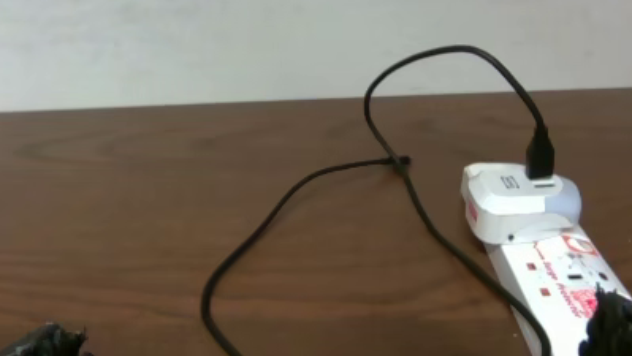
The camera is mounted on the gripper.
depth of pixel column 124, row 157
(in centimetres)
Approximately 51.9 cm.
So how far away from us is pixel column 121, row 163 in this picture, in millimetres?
Roughly 509 mm.
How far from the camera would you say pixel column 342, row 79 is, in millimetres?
That's 603 mm.
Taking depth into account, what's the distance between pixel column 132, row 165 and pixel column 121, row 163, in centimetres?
Somewhere around 1.3 cm.
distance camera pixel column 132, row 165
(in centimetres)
Maybe 50.5 cm.
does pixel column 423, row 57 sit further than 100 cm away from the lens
No
